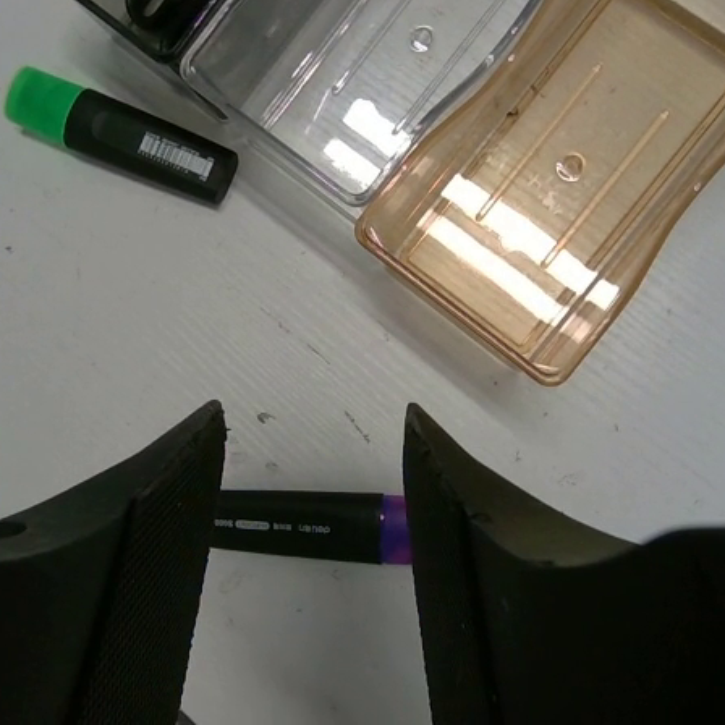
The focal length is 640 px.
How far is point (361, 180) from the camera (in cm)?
26.4
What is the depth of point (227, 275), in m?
0.272
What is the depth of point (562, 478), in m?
0.249
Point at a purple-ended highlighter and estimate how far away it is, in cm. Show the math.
Position in the image: (326, 526)
Edge pixels: (311, 557), (315, 493)
Size in the image = √((315 - 311)² + (557 - 493)²) = 64 px
True size ≈ 2.6 cm
Depth = focal length · true size / size in the image = 640 · 2.6 / 64 = 26.0 cm
